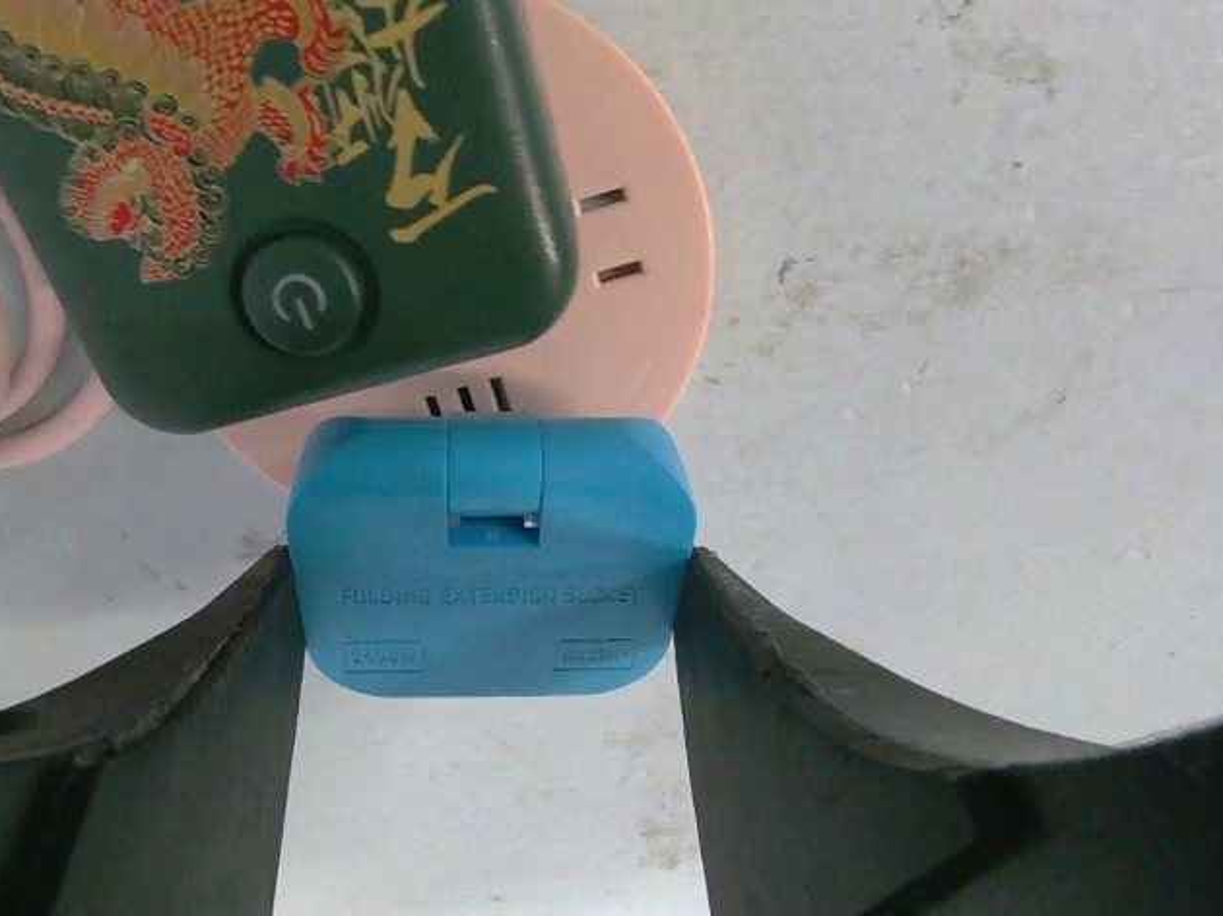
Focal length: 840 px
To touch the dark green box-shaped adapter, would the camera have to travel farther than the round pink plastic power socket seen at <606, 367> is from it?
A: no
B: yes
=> A: no
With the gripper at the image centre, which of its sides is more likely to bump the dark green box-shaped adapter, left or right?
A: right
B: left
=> B: left
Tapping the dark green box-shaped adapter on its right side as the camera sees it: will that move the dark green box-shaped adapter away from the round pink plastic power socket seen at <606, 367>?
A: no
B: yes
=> B: yes
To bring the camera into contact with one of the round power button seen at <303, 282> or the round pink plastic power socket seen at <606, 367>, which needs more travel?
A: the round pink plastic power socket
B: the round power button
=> A: the round pink plastic power socket
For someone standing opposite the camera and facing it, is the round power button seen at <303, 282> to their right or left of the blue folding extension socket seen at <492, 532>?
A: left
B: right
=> B: right
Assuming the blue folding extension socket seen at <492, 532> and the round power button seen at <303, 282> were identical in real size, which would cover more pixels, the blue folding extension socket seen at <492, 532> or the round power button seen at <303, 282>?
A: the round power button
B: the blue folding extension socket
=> A: the round power button
